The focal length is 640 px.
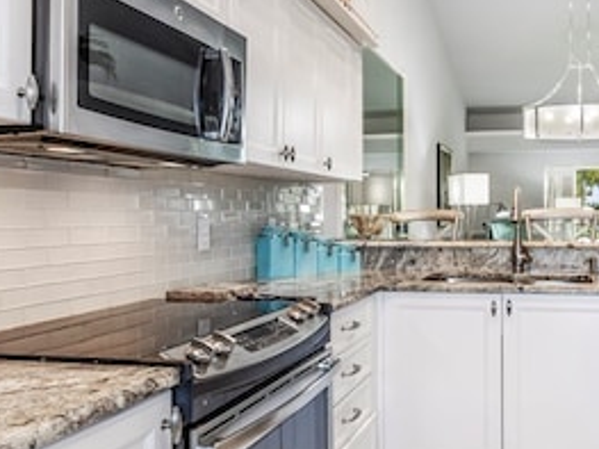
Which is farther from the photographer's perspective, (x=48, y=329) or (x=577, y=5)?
(x=577, y=5)

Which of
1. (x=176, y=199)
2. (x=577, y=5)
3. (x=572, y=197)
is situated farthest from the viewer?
(x=572, y=197)

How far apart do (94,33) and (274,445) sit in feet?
3.31

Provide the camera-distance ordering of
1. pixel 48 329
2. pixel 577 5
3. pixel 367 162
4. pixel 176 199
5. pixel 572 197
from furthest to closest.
1. pixel 572 197
2. pixel 577 5
3. pixel 367 162
4. pixel 176 199
5. pixel 48 329

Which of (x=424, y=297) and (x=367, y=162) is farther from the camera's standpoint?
(x=367, y=162)

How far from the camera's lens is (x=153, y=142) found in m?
1.62

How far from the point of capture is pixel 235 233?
2.77m

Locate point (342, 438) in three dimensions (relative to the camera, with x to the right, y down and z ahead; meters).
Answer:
(0.17, 0.73, 2.23)

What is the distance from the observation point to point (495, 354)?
8.15 feet

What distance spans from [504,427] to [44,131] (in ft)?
6.52

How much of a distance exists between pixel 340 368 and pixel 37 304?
917 millimetres

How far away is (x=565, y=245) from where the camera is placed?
115 inches

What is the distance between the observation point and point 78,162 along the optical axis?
6.39ft

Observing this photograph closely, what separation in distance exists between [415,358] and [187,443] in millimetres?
1484

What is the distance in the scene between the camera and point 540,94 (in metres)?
7.96

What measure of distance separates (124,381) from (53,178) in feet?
2.82

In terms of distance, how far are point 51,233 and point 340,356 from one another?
0.94 m

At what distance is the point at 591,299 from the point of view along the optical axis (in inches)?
91.9

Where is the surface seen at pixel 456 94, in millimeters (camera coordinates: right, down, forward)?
(1992, -1632, 7777)

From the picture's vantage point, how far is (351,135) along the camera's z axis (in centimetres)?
307

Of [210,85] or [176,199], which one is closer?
[210,85]

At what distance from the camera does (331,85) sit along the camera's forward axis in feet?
9.25

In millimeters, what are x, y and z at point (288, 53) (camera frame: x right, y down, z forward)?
(-19, -627, 2409)
